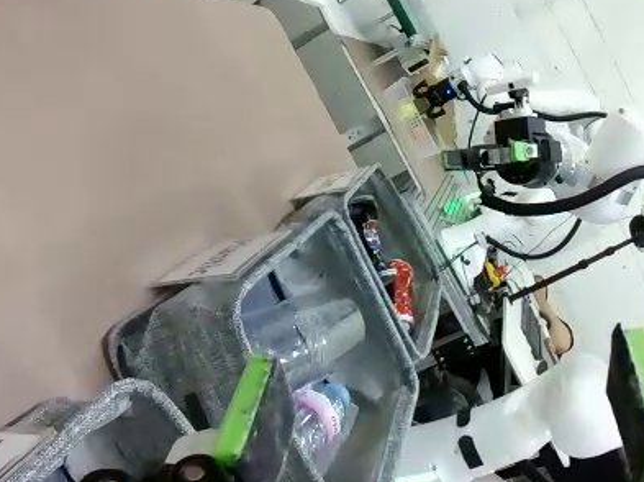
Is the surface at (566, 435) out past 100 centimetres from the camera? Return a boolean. false
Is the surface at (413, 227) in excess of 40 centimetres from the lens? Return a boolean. true
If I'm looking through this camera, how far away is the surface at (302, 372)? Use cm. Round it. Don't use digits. fifty-eight centimetres
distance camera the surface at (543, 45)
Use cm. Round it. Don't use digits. three hundred seven centimetres
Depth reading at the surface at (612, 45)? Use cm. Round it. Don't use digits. two hundred ninety-five centimetres
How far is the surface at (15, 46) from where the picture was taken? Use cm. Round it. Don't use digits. forty-three centimetres
